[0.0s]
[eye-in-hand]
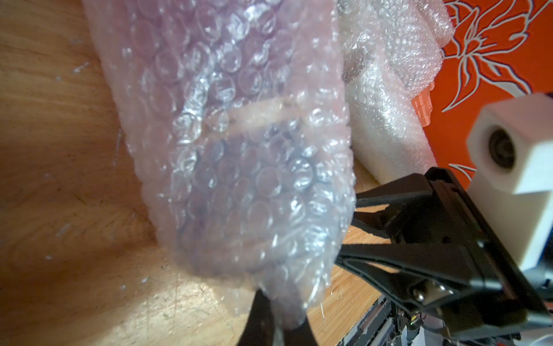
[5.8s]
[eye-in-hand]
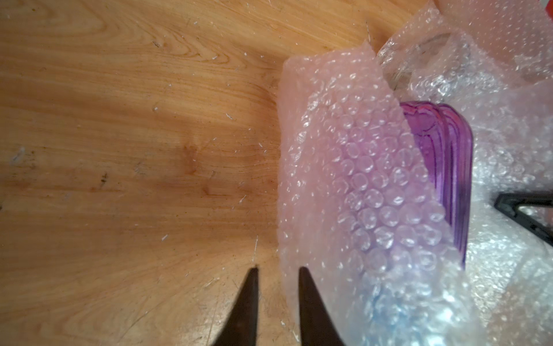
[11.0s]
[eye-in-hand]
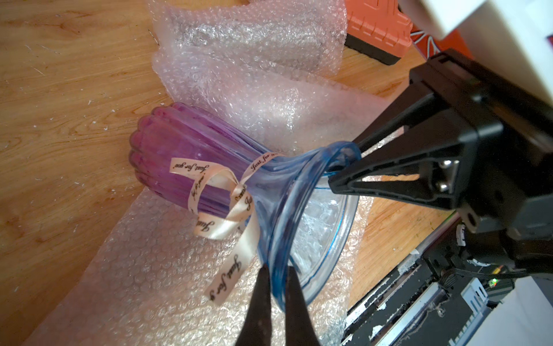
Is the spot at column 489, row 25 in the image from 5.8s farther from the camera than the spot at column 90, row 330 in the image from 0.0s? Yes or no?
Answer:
Yes.
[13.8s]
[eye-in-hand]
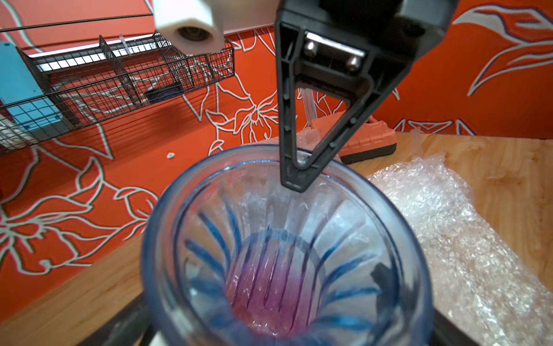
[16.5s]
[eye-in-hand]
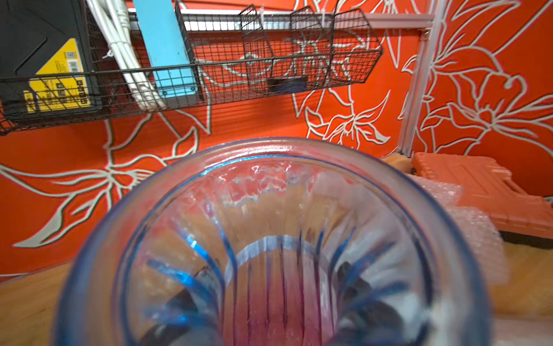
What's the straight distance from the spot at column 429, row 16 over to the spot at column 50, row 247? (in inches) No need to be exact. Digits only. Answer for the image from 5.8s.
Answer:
16
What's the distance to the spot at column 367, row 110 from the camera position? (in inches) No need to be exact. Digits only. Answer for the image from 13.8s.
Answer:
3
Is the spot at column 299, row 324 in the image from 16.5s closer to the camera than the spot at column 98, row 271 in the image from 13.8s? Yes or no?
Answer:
Yes.
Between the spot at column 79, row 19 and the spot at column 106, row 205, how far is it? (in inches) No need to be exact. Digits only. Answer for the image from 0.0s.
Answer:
4
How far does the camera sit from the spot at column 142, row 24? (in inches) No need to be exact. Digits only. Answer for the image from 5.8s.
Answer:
7
